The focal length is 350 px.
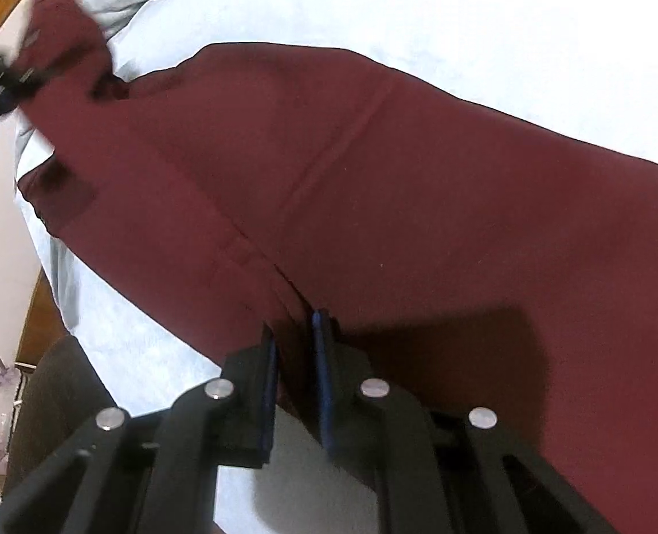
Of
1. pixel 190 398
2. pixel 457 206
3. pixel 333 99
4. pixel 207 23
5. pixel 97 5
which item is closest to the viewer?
pixel 190 398

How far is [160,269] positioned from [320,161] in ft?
0.372

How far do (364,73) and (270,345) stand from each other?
157 mm

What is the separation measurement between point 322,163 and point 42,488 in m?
0.168

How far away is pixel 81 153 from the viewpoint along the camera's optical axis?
207 mm

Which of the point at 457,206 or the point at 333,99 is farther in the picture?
the point at 333,99

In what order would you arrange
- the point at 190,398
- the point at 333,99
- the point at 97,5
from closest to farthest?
the point at 190,398, the point at 333,99, the point at 97,5

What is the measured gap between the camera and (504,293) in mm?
122

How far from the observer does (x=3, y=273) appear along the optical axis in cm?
89.7

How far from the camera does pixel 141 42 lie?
402 millimetres

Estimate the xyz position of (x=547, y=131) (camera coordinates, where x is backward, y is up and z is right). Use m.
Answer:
(-0.129, 0.058, 0.101)

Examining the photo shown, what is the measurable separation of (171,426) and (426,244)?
0.113 m

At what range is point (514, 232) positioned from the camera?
0.410 feet

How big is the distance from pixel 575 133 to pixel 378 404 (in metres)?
0.154

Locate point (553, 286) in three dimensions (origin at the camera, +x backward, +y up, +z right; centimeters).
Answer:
(-11.5, -0.9, 8.7)

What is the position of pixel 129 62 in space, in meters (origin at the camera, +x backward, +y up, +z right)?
(-0.394, 0.302, -0.293)

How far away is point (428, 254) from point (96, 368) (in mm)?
259

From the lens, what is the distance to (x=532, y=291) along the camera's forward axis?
4.64 inches

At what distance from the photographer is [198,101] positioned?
0.735 ft

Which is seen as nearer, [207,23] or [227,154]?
[227,154]

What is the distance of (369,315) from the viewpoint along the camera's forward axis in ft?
0.455

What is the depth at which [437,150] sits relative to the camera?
14.7 cm

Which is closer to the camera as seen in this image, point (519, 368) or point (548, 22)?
point (519, 368)
